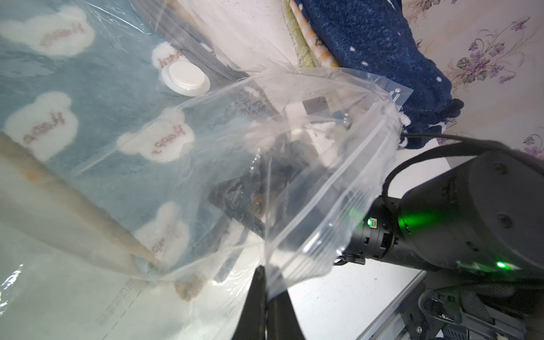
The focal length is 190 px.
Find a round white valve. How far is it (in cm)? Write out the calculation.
Pixel: (186, 76)
Edge pixels: (177, 93), (194, 64)
Size in pixels = √((194 − 177)² + (93 − 64)²) = 34 px
True size ≈ 4.5 cm
Distance from the camera = focal length × true size / size in pixels = 190 × 4.5 / 34 = 25.1 cm
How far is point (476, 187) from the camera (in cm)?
10.9
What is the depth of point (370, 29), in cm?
32.3
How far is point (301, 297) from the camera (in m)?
0.273
